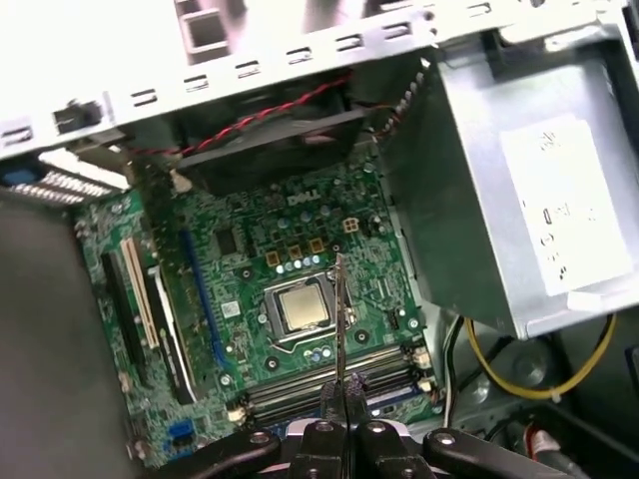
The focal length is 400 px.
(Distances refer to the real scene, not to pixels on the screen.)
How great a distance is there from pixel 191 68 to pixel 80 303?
0.218 m

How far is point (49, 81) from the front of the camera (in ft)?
1.075

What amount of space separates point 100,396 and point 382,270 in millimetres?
233

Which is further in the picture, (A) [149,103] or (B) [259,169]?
(B) [259,169]

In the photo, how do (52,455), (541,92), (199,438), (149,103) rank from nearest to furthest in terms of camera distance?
1. (149,103)
2. (541,92)
3. (52,455)
4. (199,438)

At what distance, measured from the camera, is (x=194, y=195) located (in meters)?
0.319

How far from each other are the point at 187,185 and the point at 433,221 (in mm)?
178

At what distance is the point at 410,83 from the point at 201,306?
0.212 meters

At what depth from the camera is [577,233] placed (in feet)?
0.602

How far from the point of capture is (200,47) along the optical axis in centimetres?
29.3

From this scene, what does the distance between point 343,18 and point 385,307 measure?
0.247 m

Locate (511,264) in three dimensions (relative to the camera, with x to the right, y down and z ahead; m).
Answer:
(0.090, 0.009, 0.183)

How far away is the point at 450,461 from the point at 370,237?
230 mm

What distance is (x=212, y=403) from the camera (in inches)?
12.41

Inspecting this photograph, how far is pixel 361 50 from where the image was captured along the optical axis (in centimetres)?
16.7

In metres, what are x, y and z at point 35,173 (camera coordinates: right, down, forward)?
(-0.137, -0.035, 0.189)

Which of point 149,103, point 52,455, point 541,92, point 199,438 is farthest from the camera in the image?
point 199,438

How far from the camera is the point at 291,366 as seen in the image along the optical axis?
0.319 m

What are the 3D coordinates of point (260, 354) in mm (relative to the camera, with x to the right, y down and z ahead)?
(-47, 88, 318)

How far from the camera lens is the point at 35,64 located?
1.075 feet

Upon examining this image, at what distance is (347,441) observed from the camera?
0.113 meters

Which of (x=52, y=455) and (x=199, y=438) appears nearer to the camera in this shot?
(x=52, y=455)

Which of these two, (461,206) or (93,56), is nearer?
(461,206)
